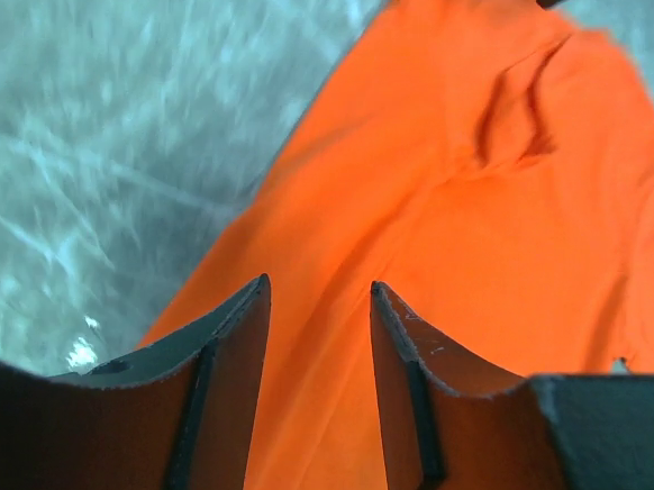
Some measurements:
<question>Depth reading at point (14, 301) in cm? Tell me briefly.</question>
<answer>Looks like 19.7 cm.</answer>
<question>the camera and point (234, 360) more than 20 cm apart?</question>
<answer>no</answer>
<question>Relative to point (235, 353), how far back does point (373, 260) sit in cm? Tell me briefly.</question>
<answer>Point (373, 260) is farther by 16.6 cm.</answer>
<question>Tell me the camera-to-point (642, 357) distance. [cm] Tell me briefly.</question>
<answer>Close to 37.1 cm.</answer>
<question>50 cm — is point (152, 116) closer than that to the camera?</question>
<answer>yes</answer>
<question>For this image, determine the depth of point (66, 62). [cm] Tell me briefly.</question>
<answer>It's 21.7 cm away.</answer>
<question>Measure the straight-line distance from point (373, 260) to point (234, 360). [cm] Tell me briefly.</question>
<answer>About 17.5 cm.</answer>
